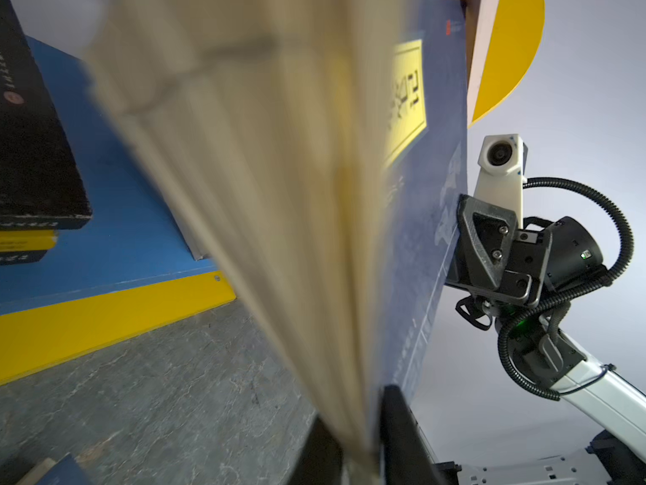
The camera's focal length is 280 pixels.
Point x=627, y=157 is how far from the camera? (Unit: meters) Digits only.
0.540
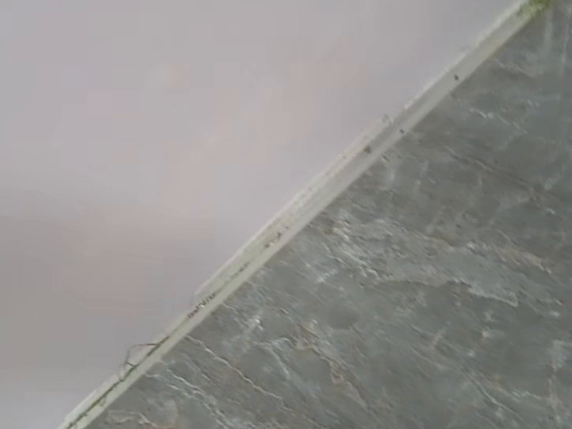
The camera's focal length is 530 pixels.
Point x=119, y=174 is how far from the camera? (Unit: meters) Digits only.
0.271
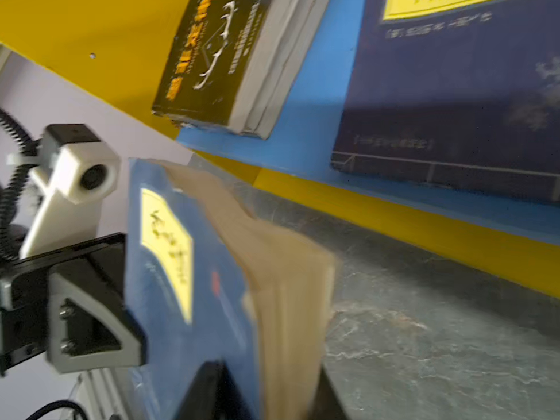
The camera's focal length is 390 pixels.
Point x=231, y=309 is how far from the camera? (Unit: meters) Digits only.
0.096
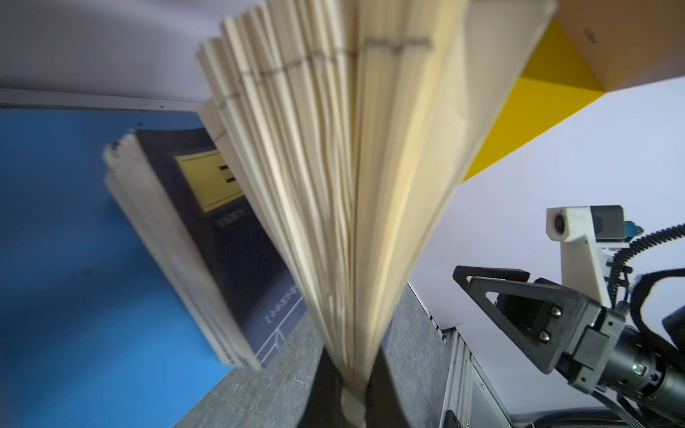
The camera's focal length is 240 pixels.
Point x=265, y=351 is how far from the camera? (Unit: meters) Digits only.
0.143
